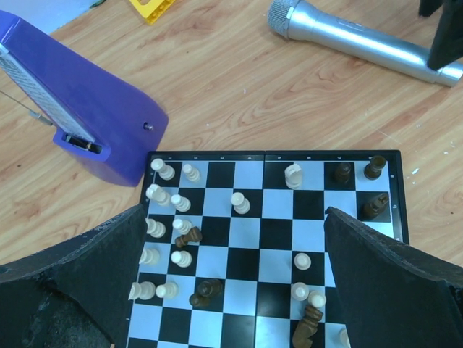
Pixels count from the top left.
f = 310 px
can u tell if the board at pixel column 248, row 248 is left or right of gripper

right

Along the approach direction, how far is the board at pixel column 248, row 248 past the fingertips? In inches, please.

2.5 inches

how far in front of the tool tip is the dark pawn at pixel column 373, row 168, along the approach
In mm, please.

117 millimetres

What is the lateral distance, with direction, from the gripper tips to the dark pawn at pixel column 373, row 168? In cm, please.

13.3 centimetres to the right

